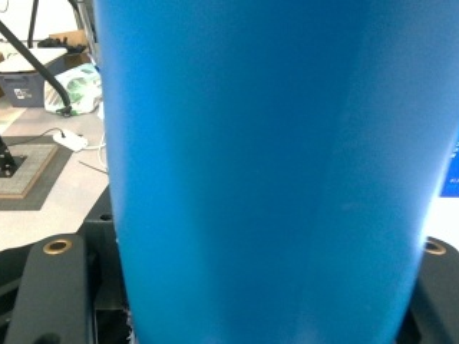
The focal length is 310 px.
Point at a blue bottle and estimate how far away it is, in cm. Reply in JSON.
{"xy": [286, 103], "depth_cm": 3.9}
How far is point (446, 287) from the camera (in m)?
0.062
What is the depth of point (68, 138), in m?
1.834
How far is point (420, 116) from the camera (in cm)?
4.1
